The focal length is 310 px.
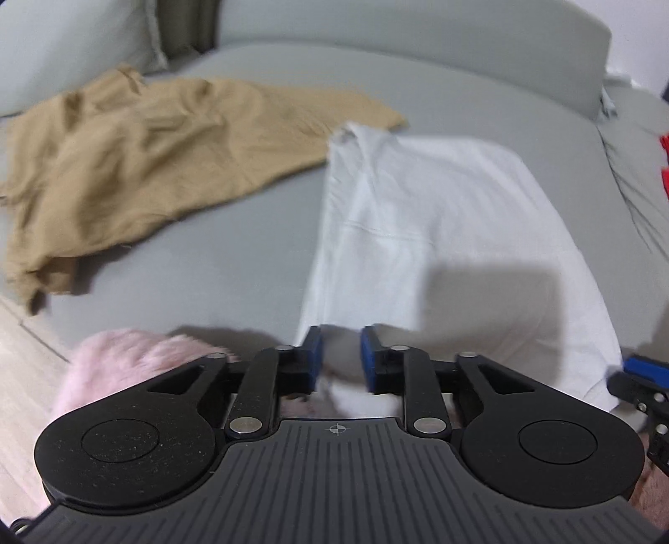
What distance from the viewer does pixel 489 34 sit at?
1.421 feet

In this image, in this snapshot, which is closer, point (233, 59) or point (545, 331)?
point (545, 331)

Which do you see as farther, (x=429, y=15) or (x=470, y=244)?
(x=429, y=15)

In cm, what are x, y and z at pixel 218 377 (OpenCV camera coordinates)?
(-3.5, 3.3, 8.1)

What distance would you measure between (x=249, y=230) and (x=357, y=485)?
19.9 centimetres

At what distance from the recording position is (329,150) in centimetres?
27.5

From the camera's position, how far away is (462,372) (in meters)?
0.086

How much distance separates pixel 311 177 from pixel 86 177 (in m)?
0.192

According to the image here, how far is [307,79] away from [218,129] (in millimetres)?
208

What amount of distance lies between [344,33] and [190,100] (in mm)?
384

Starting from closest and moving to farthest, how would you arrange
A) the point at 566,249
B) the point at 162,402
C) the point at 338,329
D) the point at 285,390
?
the point at 162,402 → the point at 285,390 → the point at 338,329 → the point at 566,249

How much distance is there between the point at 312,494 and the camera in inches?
1.68

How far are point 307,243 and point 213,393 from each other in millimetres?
151

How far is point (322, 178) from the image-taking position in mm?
261

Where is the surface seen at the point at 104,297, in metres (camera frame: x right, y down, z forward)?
(-0.180, 0.025, 0.187)

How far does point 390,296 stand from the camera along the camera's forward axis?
7.00 inches

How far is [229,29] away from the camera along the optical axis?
514 millimetres

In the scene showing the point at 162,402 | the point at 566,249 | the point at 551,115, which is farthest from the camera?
the point at 551,115

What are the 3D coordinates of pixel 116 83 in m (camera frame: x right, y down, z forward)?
(-0.325, -0.262, 0.307)

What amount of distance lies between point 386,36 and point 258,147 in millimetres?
434

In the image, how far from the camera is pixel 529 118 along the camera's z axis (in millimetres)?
390

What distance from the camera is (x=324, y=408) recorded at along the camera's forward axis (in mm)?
152

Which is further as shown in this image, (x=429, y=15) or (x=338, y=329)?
(x=429, y=15)
